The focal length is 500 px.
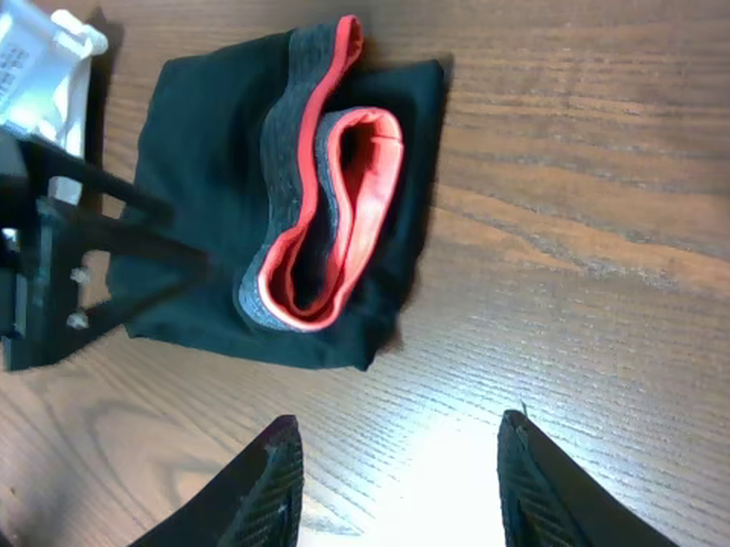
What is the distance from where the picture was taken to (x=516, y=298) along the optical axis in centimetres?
25.7

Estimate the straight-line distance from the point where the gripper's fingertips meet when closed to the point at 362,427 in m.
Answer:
0.214

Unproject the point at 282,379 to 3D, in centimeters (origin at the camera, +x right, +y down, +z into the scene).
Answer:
(-5.5, 7.1, 33.8)

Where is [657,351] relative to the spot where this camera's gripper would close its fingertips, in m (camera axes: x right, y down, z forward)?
(0.130, 0.002, 0.125)

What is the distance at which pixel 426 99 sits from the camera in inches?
11.23

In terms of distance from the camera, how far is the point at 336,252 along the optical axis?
0.281 meters

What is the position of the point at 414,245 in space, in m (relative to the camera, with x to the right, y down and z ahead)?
(0.030, -0.017, 0.291)

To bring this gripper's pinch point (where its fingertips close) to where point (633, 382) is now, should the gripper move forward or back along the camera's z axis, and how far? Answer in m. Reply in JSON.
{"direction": "forward", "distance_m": 0.129}

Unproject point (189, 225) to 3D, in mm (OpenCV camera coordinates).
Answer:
(-127, -35, 366)

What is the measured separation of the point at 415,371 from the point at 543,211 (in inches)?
4.50

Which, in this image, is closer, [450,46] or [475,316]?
[475,316]

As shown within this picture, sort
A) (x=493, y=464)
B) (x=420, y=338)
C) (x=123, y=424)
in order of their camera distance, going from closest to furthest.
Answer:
(x=493, y=464), (x=420, y=338), (x=123, y=424)

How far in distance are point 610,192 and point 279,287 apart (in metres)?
0.175

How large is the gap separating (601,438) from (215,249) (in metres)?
0.267

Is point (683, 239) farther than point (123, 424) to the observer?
No

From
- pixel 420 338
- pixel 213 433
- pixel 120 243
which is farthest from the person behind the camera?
pixel 213 433

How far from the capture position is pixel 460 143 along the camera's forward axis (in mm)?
283

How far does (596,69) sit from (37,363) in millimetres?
288

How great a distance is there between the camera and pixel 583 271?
0.788 feet

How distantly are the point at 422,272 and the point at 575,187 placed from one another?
0.096 meters

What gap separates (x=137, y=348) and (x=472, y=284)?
0.297 meters

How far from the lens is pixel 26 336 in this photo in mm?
194

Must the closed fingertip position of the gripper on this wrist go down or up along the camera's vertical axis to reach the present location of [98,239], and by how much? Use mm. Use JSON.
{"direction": "up", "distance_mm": 48}

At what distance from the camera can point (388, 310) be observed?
0.965ft

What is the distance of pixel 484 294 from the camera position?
26.7cm

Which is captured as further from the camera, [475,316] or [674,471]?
[475,316]

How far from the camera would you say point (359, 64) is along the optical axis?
32.7 cm
